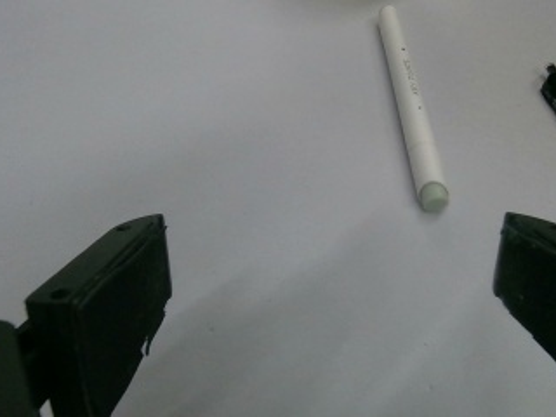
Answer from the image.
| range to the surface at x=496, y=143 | 0.19 metres. |
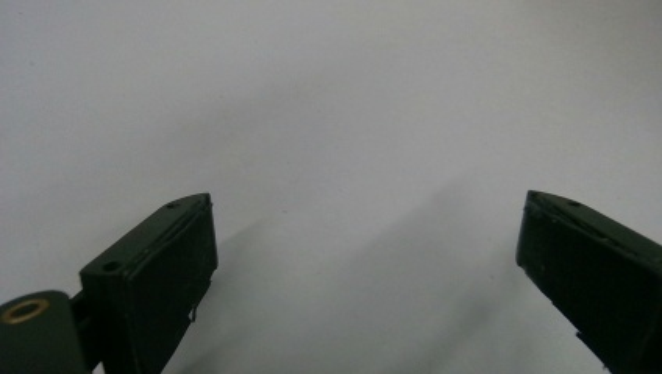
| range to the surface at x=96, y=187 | 0.12 metres. |
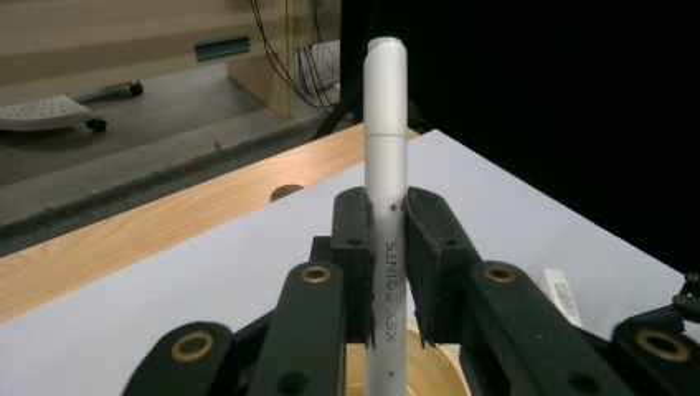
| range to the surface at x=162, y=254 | 0.33 metres. |
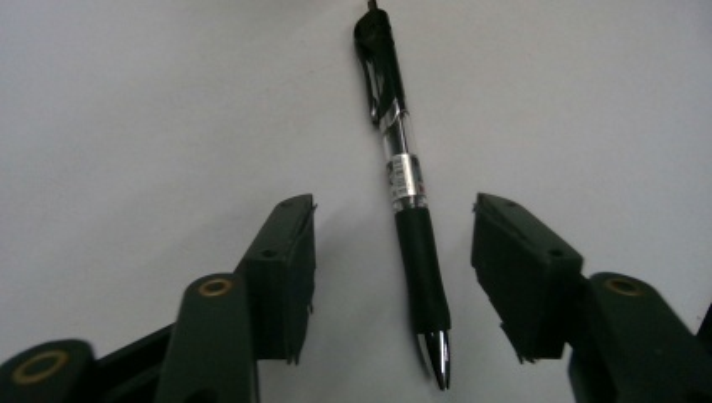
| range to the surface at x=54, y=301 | 0.11 metres. |
